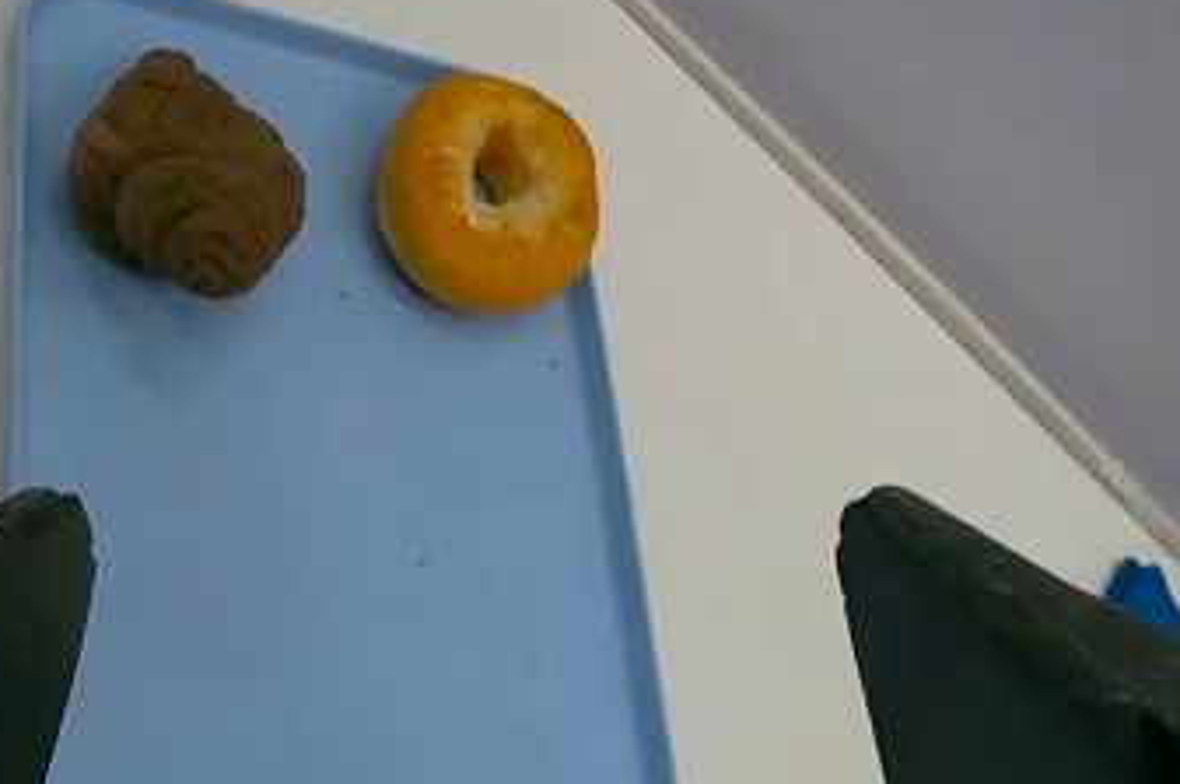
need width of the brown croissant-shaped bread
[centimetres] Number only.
7.0
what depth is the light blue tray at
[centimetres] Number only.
42.5
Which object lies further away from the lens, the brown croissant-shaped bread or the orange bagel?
orange bagel
